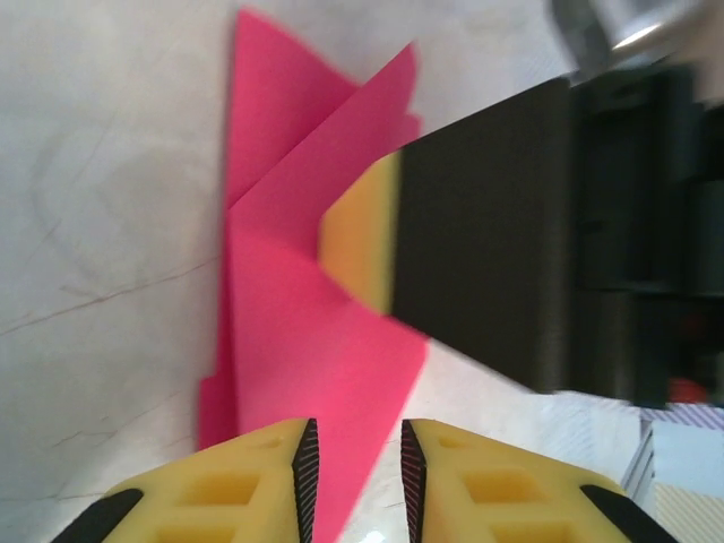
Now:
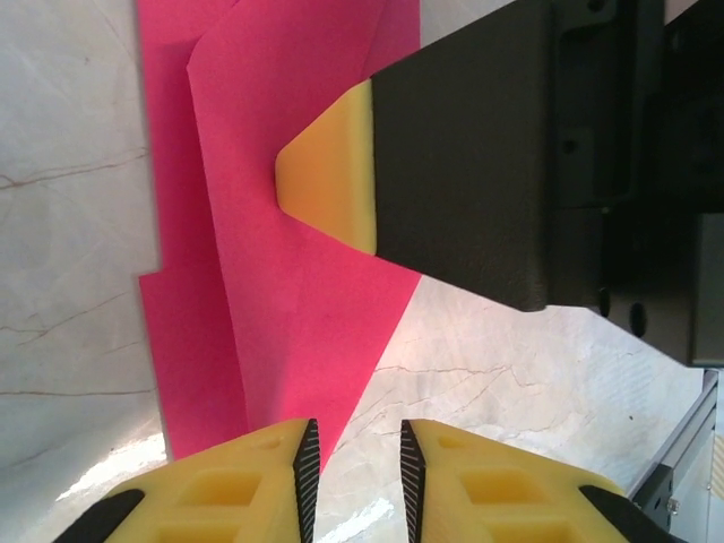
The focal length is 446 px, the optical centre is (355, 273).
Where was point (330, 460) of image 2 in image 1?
[344, 537]
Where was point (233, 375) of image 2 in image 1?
hidden
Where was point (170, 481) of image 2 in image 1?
on the gripper
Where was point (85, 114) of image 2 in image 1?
[157, 234]
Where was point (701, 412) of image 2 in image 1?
[641, 460]
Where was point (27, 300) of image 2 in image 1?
[101, 404]
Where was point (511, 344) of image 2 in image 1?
[487, 410]
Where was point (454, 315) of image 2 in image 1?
[441, 387]
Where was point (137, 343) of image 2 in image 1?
[188, 437]
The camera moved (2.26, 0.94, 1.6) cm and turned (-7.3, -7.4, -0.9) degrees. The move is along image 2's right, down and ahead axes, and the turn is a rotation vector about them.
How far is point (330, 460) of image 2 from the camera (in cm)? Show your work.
In image 1: (344, 537)
Lens distortion: small
With the camera's turn undone = (344, 537) rotated by (7.3, 7.4, 0.9) degrees = (397, 466)
Shift in x = 397 - 330 = 67 px
Pixels from centre = 397 - 355 = 42 px
Depth = (focal length * move right - pixels from centre * move ahead) / shift = (446 * 2.26 - 42 * 1.6) / 67 = (1007.96 - 67.2) / 67 = 940.76 / 67 = 14.0 cm
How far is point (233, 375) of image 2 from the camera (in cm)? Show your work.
In image 1: hidden, so can't triangulate
Depth by eye ≈ 11.6 cm
